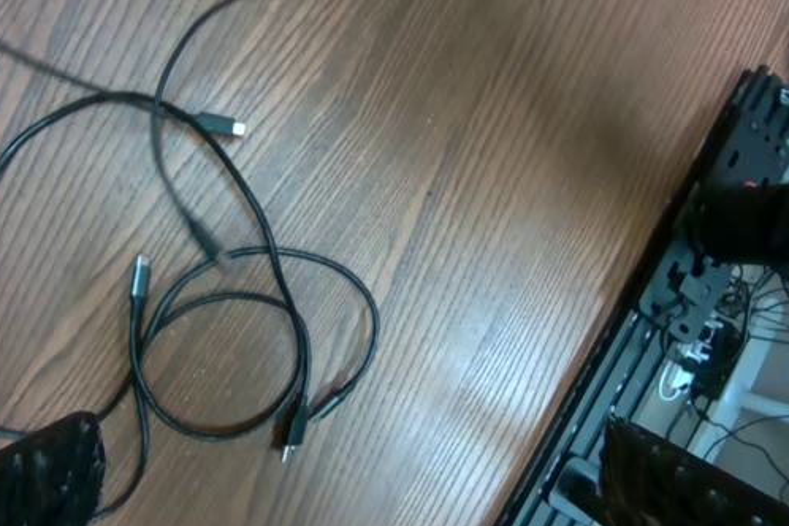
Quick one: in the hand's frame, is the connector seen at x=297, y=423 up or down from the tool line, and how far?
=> Down: 0.198 m.
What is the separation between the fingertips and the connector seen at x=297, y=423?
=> 0.294 m.
